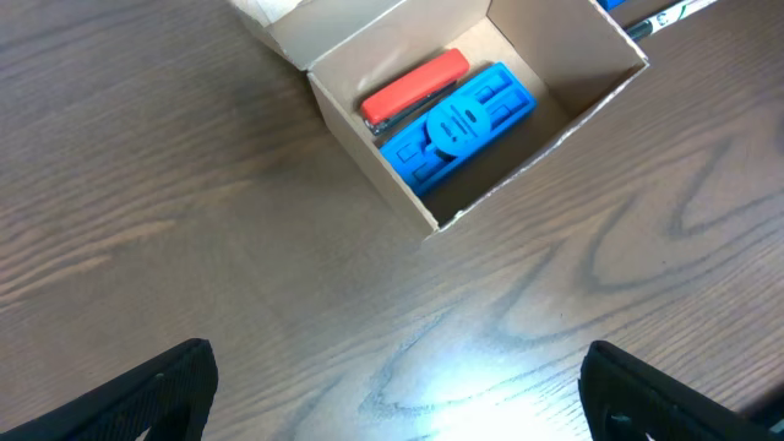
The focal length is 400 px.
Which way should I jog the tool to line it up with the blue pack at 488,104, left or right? Right.
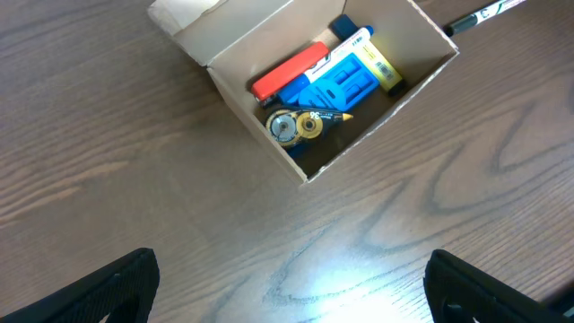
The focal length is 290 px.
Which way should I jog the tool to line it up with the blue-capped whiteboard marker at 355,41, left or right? Right.
